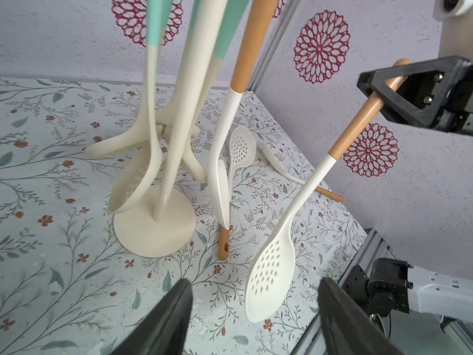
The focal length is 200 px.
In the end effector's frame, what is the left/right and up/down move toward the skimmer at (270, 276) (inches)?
Right: 0.6 inches; down: 6.4 inches.
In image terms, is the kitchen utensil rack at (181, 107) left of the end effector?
Yes.
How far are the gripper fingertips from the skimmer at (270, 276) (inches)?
~8.3 inches.
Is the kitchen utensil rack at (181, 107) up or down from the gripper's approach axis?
Up.
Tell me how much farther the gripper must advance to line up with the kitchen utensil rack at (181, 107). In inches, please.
~6.0 inches.
